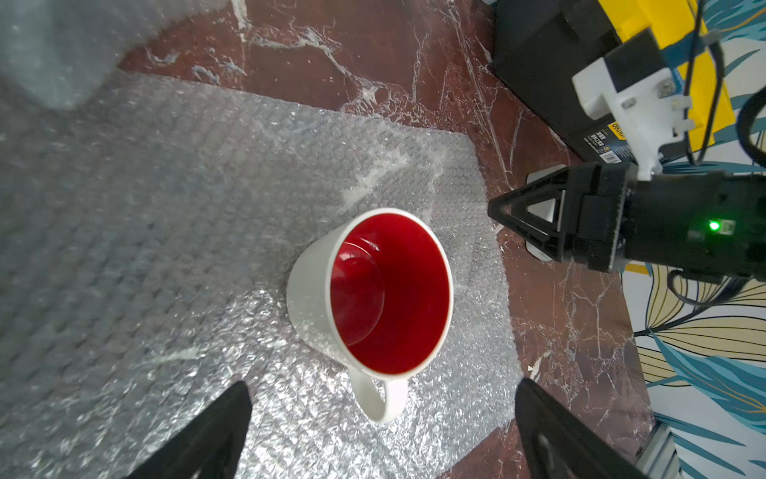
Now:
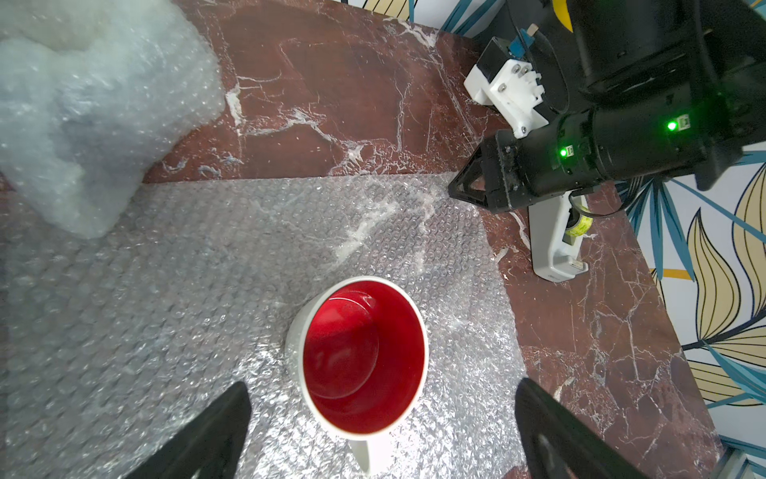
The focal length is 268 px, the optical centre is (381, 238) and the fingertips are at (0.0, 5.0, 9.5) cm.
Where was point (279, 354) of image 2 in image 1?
[279, 295]
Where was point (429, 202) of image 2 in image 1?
[439, 162]
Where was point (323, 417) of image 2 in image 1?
[347, 351]
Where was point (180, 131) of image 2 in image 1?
[172, 16]
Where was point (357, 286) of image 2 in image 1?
[368, 234]
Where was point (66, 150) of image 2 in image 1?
out of view
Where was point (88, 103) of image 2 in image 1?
out of view
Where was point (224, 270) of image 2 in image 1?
[219, 192]
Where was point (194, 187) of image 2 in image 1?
[186, 88]
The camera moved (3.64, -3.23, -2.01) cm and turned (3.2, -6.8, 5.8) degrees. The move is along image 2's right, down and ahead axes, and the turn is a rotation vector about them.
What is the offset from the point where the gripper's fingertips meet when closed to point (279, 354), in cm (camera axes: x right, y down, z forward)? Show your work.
In image 1: (279, 295)
Lens distortion: small
With the camera's turn undone = (279, 295) rotated by (-3.2, 6.8, -5.8) degrees = (320, 317)
Shift in x = 320 - 279 = 41 px
Pixels from centre = 320 - 381 = -61 px
Depth = (focal length * move right - pixels from centre * move ahead) / shift = (268 * 3.64 - (-61) * (-2.01)) / 41 = (975.52 - 122.61) / 41 = 852.91 / 41 = 20.8 cm
Right of the camera ~ -7.9 cm
Down from the camera ~ 8.4 cm
Offset = (right, down, depth) - fingertips = (-7.9, 8.4, 20.8) - (0.0, 5.0, 9.5) = (-7.9, 3.4, 11.3) cm
Between the fingers? no
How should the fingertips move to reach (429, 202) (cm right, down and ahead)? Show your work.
In image 1: (439, 162)
Lens distortion: small
With the camera's turn undone = (439, 162) rotated by (-3.2, 6.8, -5.8) degrees = (465, 169)
Shift in x = 465 - 429 = 36 px
Pixels from centre = 465 - 381 = 84 px
Depth = (focal length * move right - pixels from centre * move ahead) / shift = (268 * 3.64 - 84 * (-2.01)) / 36 = (975.52 - (-168.84)) / 36 = 1144.36 / 36 = 31.8 cm
Right of the camera ~ 5.7 cm
Down from the camera ~ -3.9 cm
Offset = (right, down, depth) - fingertips = (5.7, -3.9, 31.8) - (0.0, 5.0, 9.5) = (5.7, -8.9, 22.3) cm
Between the fingers? no
